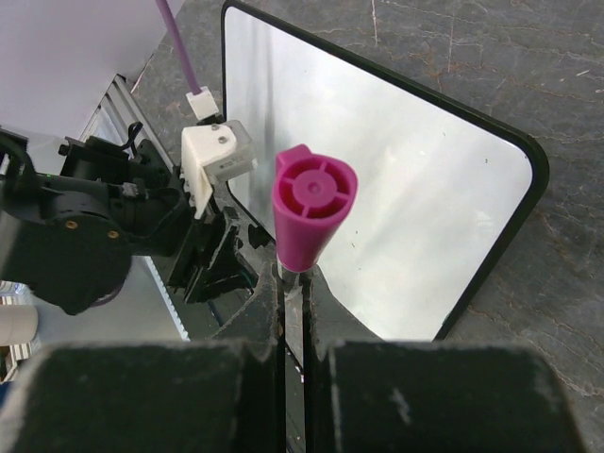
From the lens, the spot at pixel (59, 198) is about twenty-two centimetres away.
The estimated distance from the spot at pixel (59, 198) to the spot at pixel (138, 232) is seven centimetres.
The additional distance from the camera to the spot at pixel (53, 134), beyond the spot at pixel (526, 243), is forty-four centimetres.
